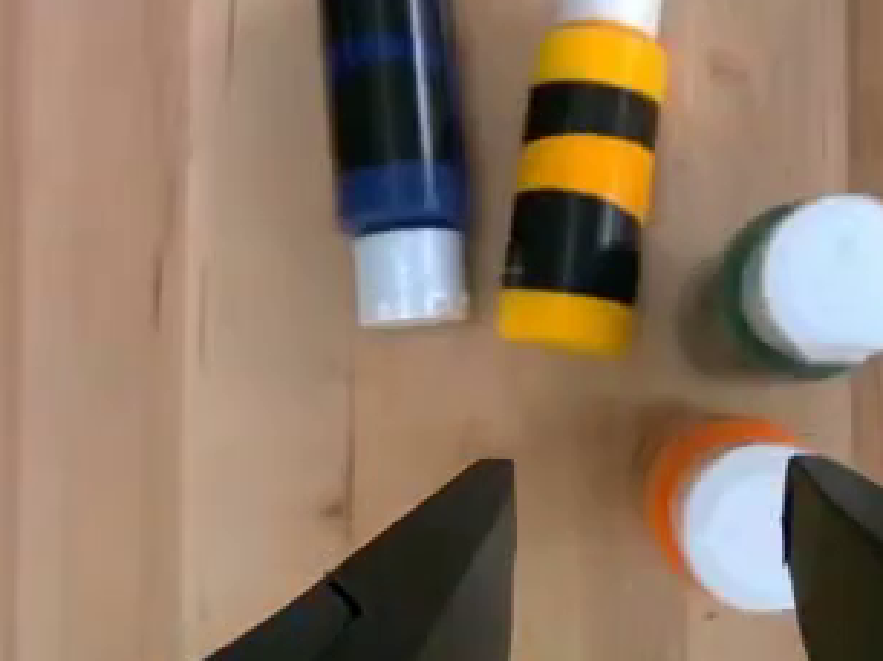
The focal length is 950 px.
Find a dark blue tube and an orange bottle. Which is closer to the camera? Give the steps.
Dark blue tube: pixel (393, 111), depth ≈ 22.1 cm
Orange bottle: pixel (737, 515), depth ≈ 15.0 cm
Depths: 15.0 < 22.1
Closer: orange bottle
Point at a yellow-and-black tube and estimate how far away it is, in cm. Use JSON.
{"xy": [587, 145], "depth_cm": 21.9}
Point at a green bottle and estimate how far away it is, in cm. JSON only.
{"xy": [818, 284], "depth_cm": 15.1}
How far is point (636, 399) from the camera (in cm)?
25.0
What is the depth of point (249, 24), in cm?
25.4
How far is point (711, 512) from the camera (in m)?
0.150
